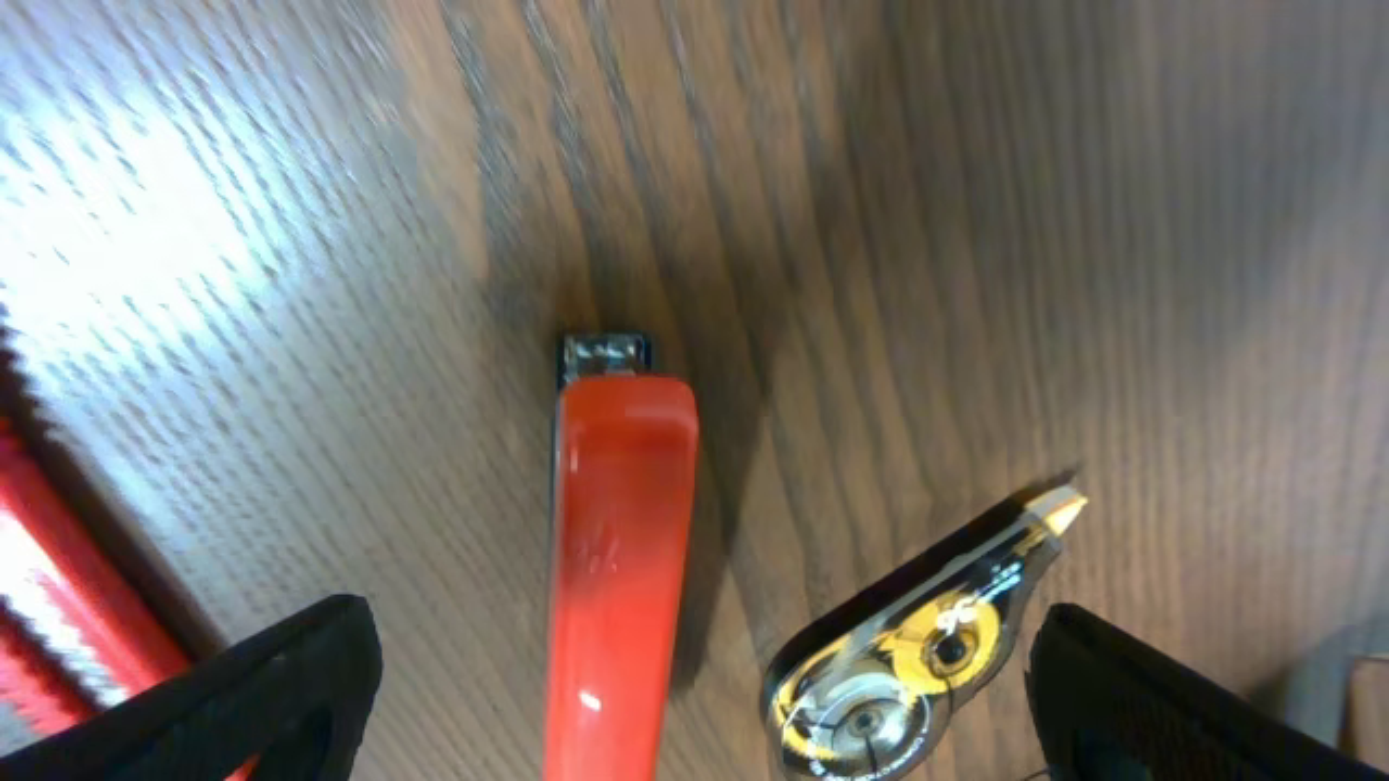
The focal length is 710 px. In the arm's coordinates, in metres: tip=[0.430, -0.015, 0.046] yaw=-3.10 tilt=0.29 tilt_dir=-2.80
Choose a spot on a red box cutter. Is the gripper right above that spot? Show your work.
Red box cutter: pixel (630, 421)
Spot straight below the gripper: (664, 570)
Gap right in the image ≈ -0.005 m
Gap up in the image ≈ 0.025 m
Image right, in the arm's axes = (cos(yaw), sin(yaw)) = (cos(-3.10), sin(-3.10)) = (-0.999, -0.042)
Image up, in the arm's axes = (-sin(yaw), cos(yaw)) = (0.042, -0.999)
Move = gap right × image right + gap up × image up = -0.005 × (-0.999, -0.042) + 0.025 × (0.042, -0.999) = (0.006, -0.025) m
New position = tip + move = (0.430, -0.015) + (0.006, -0.025) = (0.436, -0.040) m
Length of the move = √(0.006² + (-0.025)²) = 0.026 m
Lined up (within 0.02 m)? 0.026 ≥ 0.02, so no
